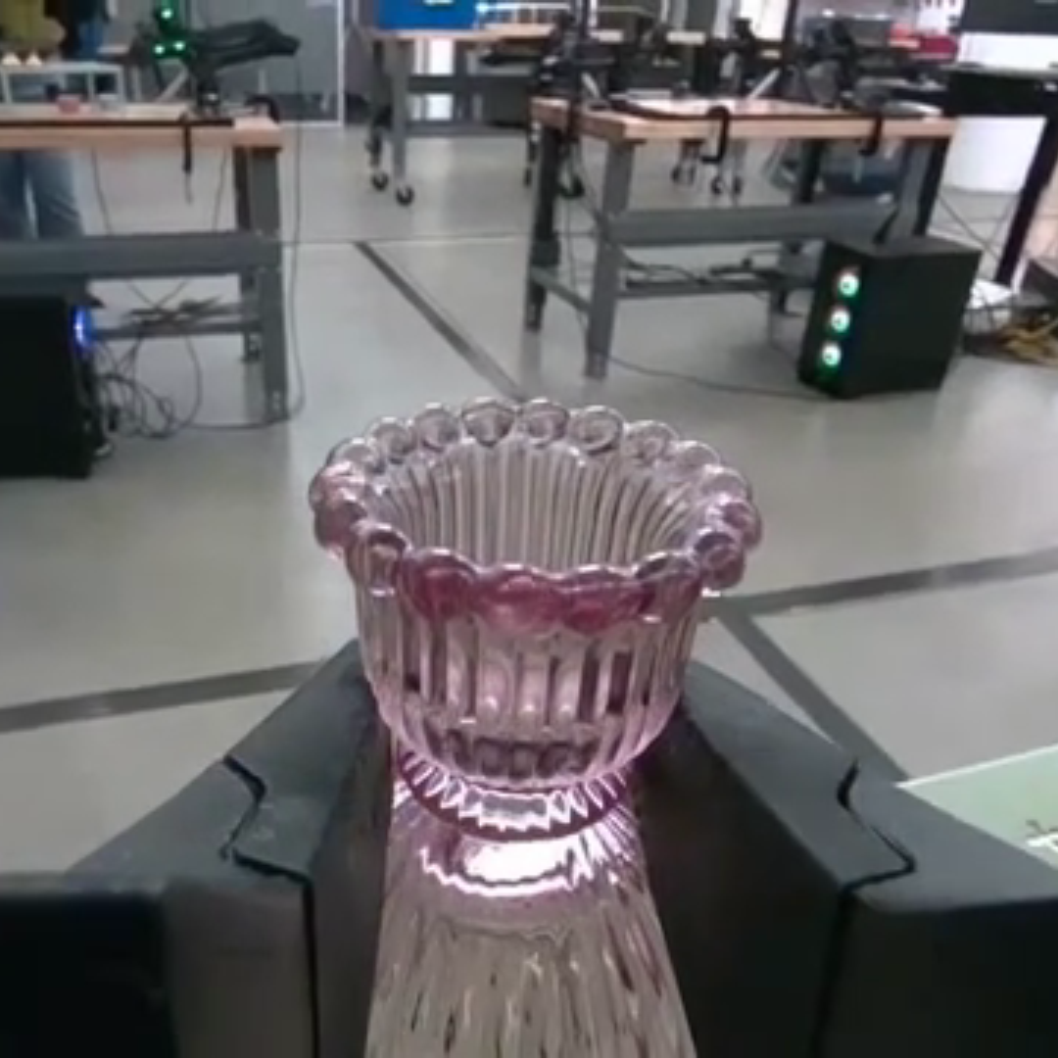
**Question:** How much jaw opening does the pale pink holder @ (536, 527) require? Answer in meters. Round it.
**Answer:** Approx. 0.04 meters

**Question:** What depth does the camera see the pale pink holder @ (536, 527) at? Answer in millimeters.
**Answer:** Approx. 105 millimeters

